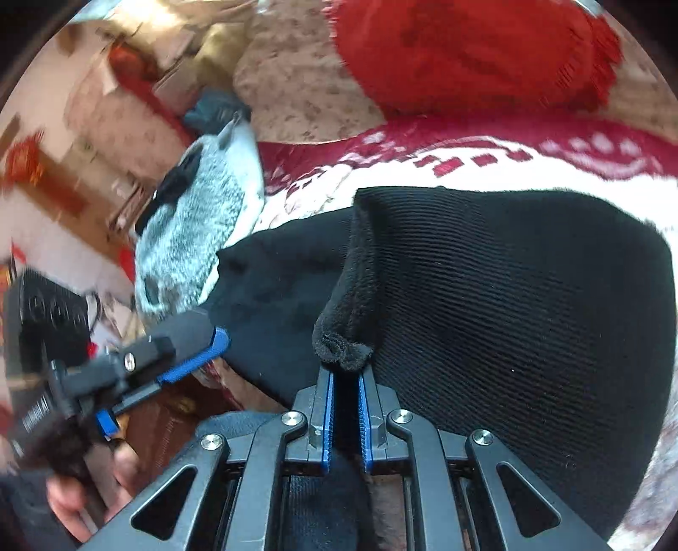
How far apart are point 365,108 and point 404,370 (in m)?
0.518

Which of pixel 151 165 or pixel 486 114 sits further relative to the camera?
pixel 151 165

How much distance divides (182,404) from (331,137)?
34.10 inches

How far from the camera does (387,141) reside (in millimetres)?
273

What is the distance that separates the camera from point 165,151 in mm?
1027

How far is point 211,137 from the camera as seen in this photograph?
49.4 centimetres

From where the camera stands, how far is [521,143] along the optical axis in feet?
0.503

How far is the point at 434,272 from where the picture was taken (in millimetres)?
107

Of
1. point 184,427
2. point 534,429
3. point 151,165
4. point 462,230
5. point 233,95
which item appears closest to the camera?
point 534,429

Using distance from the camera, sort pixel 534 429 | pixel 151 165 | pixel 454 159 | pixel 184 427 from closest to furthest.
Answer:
pixel 534 429, pixel 454 159, pixel 184 427, pixel 151 165

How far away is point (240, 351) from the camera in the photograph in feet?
0.622

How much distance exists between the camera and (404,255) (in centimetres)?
11.8

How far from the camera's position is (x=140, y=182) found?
41.79 inches

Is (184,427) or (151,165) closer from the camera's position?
(184,427)

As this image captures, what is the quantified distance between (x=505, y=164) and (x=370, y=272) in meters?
0.146

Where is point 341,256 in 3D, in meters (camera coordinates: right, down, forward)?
(0.001, -0.029, 0.172)

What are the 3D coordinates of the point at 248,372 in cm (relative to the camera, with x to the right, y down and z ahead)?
(-6.3, 5.0, 16.7)

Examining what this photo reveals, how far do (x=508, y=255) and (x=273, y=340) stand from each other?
0.153 metres

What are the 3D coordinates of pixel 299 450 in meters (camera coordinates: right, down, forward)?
(-0.012, 0.044, 0.067)

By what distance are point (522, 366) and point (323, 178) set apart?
30.9cm

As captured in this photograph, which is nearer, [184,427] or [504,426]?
[504,426]

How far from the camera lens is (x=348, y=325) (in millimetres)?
118
